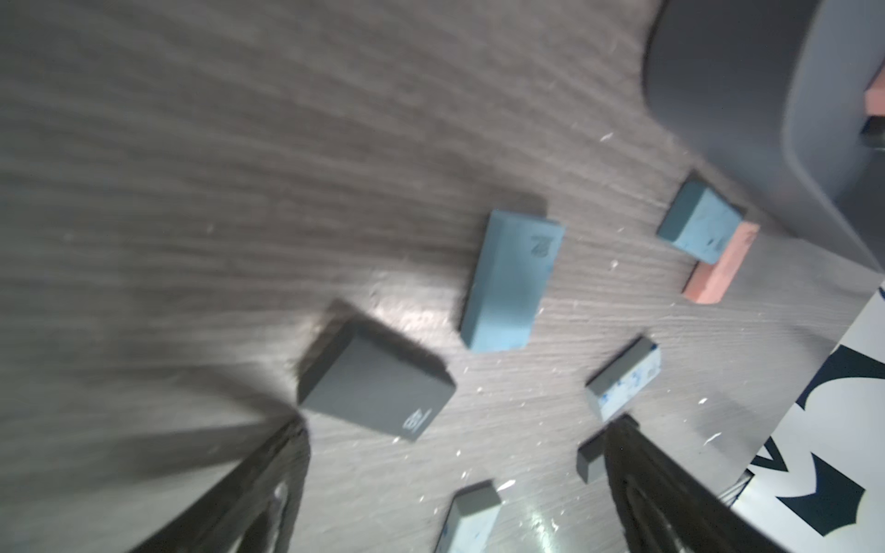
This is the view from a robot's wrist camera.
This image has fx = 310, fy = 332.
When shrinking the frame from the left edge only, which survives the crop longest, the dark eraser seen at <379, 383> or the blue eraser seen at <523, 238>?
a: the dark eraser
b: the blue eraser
b
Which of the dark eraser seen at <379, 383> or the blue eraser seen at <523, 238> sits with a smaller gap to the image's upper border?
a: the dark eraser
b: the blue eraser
b
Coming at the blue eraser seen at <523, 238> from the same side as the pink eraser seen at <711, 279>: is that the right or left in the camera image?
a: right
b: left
a
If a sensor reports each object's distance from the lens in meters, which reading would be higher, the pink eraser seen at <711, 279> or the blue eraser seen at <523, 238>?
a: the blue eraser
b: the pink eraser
b
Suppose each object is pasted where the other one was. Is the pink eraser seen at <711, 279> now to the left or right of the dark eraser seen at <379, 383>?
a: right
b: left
b
